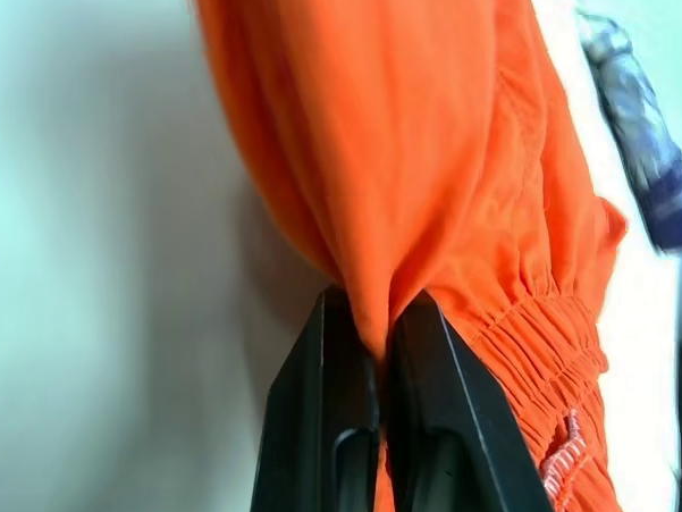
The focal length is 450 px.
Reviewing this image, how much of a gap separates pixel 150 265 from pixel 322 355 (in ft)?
0.157

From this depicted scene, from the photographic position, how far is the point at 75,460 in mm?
74

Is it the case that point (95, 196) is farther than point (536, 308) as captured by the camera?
No

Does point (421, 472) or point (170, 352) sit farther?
point (170, 352)

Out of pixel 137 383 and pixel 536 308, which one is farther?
pixel 536 308

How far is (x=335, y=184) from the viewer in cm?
6.5

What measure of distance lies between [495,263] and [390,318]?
0.215ft

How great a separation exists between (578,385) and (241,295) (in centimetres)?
10.9

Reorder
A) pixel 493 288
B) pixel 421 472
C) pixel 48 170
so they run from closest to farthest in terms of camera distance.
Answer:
pixel 421 472
pixel 48 170
pixel 493 288

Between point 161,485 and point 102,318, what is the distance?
33 millimetres

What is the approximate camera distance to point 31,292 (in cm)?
7.8

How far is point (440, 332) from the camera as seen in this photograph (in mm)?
68

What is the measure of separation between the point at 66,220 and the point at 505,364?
112mm

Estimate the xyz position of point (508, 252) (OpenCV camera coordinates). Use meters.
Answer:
(0.047, -0.001, 0.127)

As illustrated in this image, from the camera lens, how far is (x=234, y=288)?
101 millimetres

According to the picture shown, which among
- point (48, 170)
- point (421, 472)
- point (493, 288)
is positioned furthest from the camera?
point (493, 288)

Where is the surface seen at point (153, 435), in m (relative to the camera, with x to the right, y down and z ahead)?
(-0.035, 0.033, 0.083)

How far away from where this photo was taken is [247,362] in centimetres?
9.8

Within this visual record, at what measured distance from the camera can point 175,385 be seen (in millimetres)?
88

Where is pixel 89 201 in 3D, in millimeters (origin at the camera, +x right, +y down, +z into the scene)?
(-51, -11, 89)

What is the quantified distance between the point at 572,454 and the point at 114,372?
0.426ft

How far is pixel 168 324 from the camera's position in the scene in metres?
0.090

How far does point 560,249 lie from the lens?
0.535 feet
